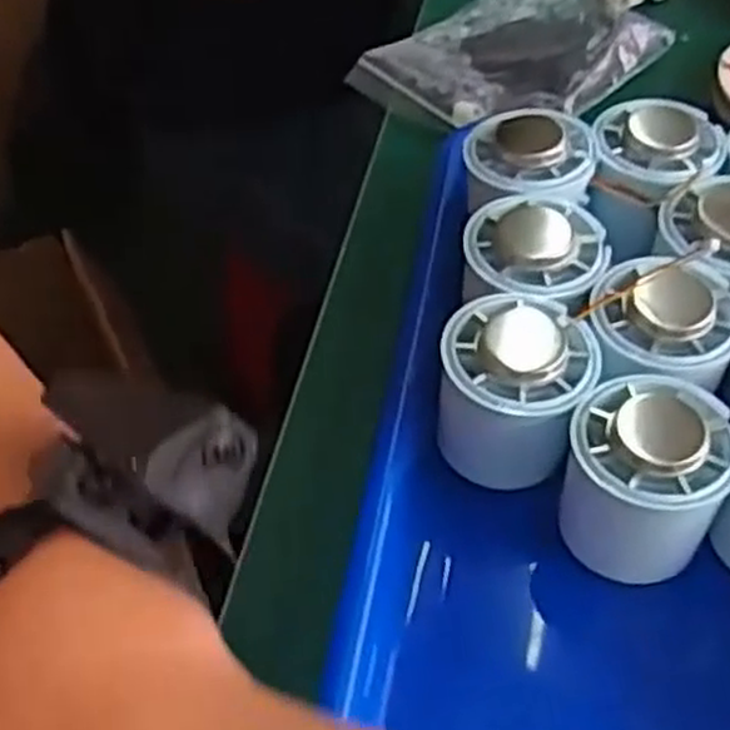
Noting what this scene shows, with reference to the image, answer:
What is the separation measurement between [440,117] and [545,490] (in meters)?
0.231

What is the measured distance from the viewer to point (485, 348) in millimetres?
333

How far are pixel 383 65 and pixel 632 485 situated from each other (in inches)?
11.94

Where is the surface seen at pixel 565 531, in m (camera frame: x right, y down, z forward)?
(0.073, 0.062, 0.336)

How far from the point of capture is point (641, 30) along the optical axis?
1.751 ft

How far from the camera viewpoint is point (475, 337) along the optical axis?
1.107 ft

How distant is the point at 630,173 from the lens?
1.310 feet

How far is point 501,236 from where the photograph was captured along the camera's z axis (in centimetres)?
37.3

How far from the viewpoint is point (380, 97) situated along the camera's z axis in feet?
1.704

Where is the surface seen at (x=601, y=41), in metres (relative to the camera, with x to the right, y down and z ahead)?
(0.122, -0.163, 0.507)

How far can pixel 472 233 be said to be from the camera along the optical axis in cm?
37.2

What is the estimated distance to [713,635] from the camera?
0.330 metres

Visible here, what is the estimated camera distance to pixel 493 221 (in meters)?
0.377

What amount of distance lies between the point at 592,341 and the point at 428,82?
0.722 ft

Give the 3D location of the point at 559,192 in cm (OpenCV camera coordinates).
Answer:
(7.8, -6.7, 38.8)

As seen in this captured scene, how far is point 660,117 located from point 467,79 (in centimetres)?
11.7
